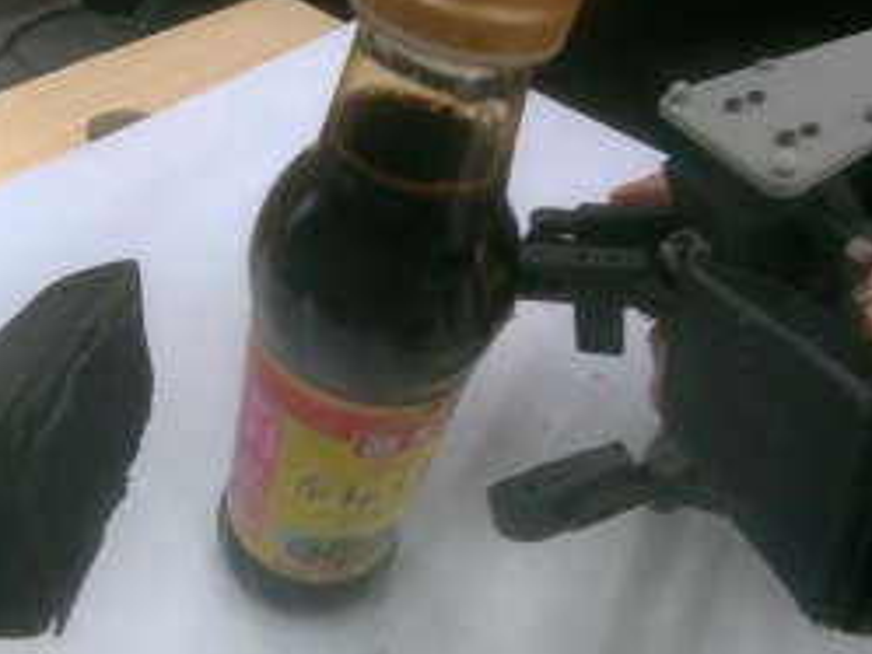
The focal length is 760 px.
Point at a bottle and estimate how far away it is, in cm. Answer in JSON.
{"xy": [386, 225], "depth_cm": 15.5}
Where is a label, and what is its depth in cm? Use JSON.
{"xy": [334, 456], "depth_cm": 19.3}
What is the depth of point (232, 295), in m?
0.373
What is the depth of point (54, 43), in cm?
176.5
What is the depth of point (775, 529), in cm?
7.8
